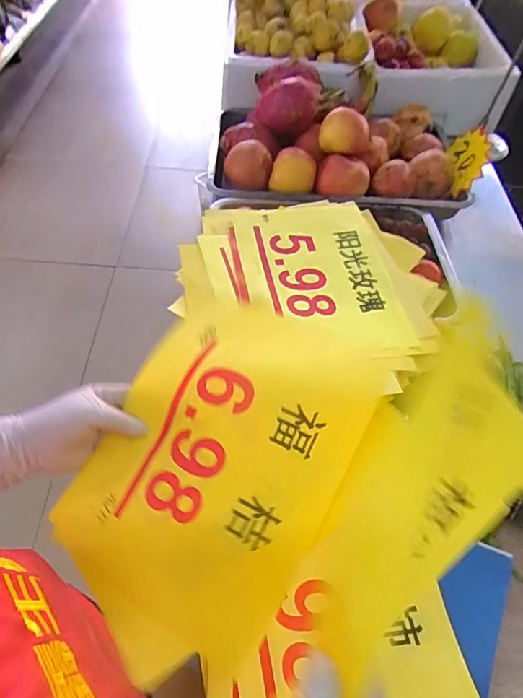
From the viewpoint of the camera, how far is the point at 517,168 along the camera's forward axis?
2107 millimetres

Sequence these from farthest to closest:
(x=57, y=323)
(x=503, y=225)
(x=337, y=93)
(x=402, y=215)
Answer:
(x=57, y=323) → (x=337, y=93) → (x=503, y=225) → (x=402, y=215)

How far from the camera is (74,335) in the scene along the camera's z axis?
6.862 ft

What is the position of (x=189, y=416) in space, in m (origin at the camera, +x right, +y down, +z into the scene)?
(-0.069, 0.065, 0.391)

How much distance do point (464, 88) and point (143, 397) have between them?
1.064 metres

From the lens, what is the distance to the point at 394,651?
393 mm

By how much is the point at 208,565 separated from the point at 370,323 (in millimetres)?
399

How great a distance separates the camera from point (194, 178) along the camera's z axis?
2.234m

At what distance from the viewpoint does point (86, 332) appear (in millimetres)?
2110

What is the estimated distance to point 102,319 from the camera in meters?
2.095

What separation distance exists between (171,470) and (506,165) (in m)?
2.234

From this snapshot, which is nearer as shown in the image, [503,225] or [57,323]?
[503,225]

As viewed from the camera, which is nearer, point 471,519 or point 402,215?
point 471,519

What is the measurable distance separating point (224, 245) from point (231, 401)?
0.377m

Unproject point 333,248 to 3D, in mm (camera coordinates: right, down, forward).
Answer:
(103, -145, 718)

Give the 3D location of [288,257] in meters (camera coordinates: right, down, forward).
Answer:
(0.035, -0.130, 0.697)

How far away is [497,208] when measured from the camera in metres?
0.903

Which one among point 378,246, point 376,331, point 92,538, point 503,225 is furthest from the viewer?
point 503,225

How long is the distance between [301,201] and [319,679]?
73.7 cm

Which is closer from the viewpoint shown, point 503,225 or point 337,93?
point 503,225

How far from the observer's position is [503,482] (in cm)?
34.4

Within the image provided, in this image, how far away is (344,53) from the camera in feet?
3.418

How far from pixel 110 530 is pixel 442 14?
144.4 centimetres
